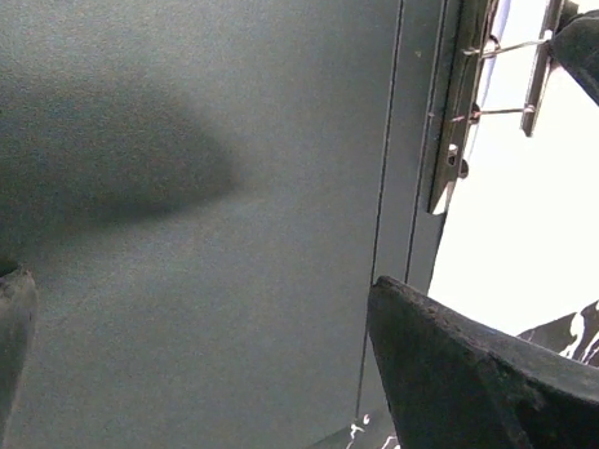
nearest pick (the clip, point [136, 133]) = point [136, 133]
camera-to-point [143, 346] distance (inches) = 7.0
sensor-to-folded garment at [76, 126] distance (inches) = not in the image
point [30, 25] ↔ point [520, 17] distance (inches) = 6.5
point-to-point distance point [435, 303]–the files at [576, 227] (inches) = 8.4
